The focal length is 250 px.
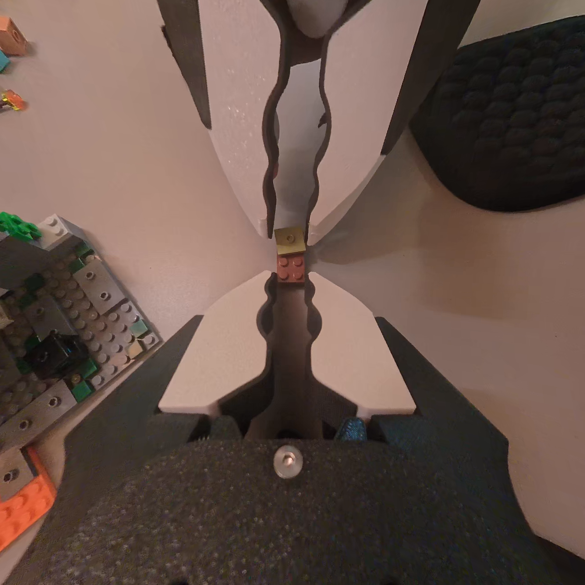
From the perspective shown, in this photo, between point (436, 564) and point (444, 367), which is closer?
point (436, 564)

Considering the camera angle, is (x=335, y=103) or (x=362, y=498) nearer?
(x=362, y=498)

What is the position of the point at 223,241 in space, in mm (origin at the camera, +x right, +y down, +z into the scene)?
(-44, -32, 157)

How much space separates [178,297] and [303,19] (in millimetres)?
141

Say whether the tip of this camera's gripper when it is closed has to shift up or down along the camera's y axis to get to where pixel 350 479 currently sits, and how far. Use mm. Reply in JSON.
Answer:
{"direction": "down", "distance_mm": 45}

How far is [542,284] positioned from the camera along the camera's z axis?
14.8cm

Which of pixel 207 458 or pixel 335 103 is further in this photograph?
pixel 335 103

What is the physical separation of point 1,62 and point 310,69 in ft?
0.79

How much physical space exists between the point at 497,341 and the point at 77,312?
0.790 ft

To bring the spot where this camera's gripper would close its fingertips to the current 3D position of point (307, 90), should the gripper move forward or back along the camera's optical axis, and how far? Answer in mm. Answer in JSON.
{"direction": "forward", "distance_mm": 43}

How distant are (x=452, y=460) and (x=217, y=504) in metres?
0.05

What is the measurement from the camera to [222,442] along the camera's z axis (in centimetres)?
5.2

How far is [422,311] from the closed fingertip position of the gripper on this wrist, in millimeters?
80

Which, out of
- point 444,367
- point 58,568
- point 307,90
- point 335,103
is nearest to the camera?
point 58,568

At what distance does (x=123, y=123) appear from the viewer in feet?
0.59

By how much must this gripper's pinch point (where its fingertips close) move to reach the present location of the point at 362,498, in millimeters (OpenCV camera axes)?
(14, 46, -99)

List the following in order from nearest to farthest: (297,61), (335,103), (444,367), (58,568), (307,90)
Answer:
(58,568) < (335,103) < (297,61) < (444,367) < (307,90)

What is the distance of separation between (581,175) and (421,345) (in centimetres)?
13.9

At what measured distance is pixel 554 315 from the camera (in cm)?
14.3

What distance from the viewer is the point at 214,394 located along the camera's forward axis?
65 mm

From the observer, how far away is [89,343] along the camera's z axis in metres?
0.14

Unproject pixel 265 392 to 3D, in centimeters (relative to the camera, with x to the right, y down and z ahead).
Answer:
(-0.8, 2.9, 7.2)

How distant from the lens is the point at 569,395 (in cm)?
13.2

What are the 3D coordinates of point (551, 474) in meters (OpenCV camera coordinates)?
(0.129, 0.091, 0.123)

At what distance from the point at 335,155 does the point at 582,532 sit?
0.21 m

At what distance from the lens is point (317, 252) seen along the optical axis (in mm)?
155

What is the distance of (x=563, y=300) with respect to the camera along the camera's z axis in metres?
0.14
